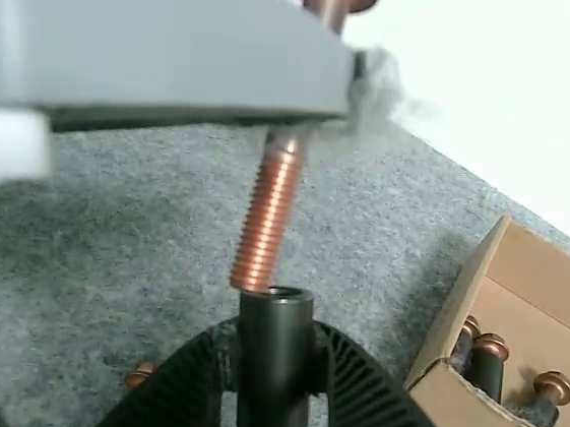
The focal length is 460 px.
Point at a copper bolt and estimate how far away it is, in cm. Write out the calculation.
Position in the image: (553, 385)
Endpoints: (547, 398), (562, 374)
Size in the image = sqrt((562 - 547)**2 + (398 - 374)**2) = 28 px
True size ~ 1.6 cm
Distance from the camera = focal length * true size / size in the image = 460 * 1.6 / 28 = 26.3 cm
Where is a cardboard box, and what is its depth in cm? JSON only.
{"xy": [532, 295], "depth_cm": 32.4}
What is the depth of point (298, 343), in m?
0.106
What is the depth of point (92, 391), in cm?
19.0
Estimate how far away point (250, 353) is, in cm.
10.5
